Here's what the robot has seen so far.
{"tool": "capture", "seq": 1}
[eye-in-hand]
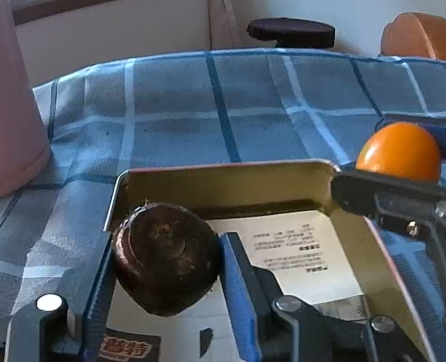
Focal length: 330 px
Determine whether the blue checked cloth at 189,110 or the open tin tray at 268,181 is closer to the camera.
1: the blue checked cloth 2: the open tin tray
2
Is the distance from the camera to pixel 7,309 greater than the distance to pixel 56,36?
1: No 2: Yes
1
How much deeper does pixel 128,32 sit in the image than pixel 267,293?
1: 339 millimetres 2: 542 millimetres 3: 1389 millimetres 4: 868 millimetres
3
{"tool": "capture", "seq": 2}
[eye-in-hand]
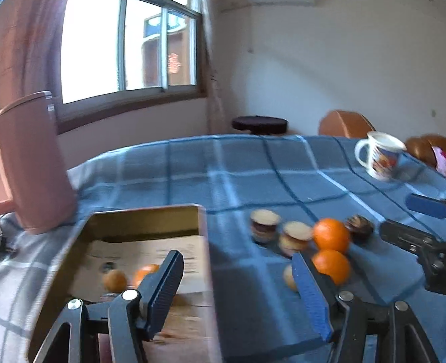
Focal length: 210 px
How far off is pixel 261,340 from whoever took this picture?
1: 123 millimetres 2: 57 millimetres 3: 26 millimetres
1
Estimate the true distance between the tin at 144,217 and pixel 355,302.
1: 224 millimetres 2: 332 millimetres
1
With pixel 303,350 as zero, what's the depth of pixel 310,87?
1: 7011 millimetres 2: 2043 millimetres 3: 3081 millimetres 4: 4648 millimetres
2
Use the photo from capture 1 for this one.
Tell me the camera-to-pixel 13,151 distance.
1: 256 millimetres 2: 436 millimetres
1
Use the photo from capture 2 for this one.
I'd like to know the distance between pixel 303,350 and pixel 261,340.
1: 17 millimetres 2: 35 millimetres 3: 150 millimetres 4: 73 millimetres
2
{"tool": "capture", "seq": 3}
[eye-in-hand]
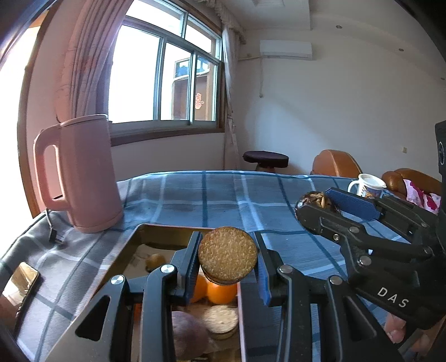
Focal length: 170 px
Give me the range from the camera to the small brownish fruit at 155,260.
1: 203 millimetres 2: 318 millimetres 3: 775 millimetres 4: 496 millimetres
1
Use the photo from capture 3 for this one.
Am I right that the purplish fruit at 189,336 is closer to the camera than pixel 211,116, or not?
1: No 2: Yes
2
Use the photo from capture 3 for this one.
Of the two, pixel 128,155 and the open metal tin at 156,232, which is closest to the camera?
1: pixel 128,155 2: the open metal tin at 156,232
2
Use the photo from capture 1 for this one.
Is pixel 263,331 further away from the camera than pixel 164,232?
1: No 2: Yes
1
